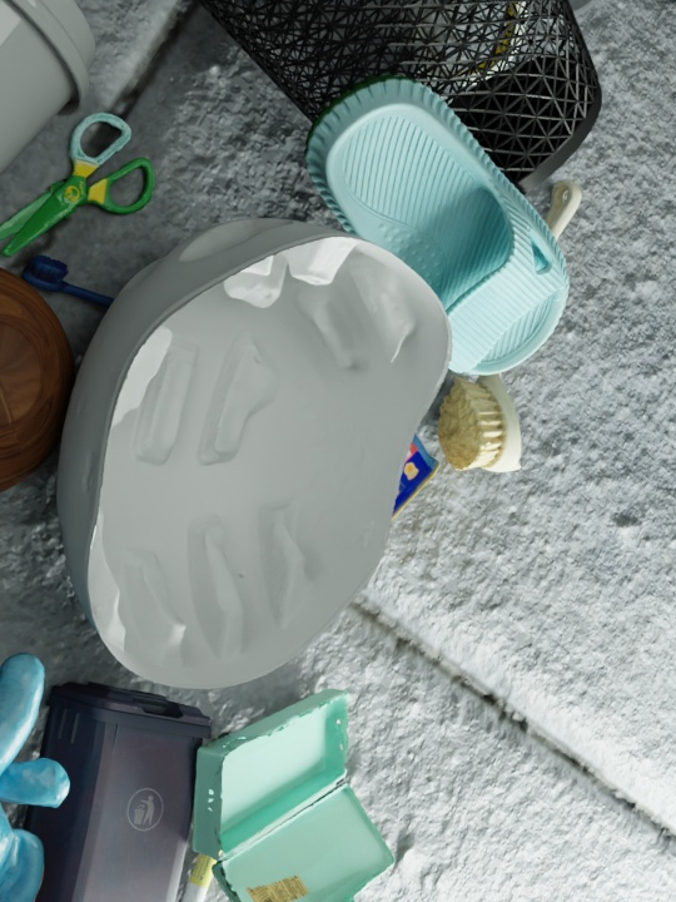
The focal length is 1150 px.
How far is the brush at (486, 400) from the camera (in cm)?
91.5
